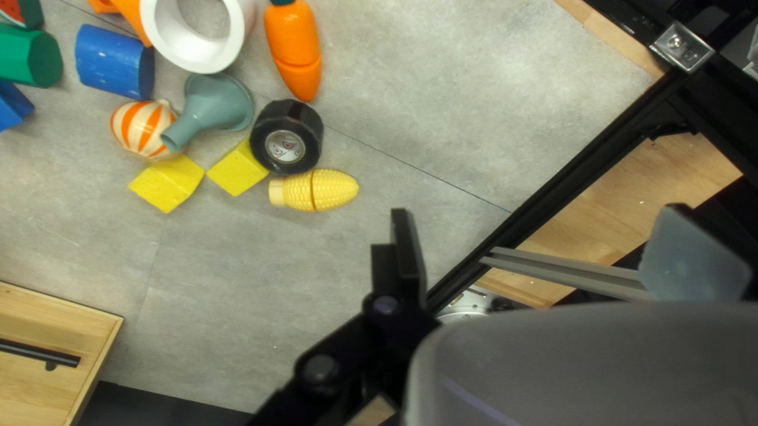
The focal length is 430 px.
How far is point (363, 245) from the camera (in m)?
0.462
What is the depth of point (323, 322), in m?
0.573
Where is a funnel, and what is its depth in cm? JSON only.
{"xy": [209, 110], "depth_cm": 32.3}
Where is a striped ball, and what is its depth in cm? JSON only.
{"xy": [142, 126], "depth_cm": 31.4}
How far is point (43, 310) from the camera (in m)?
0.531
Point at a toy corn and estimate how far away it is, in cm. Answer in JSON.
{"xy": [311, 189], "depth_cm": 36.7}
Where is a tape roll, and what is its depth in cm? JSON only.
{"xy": [286, 139], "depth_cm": 33.2}
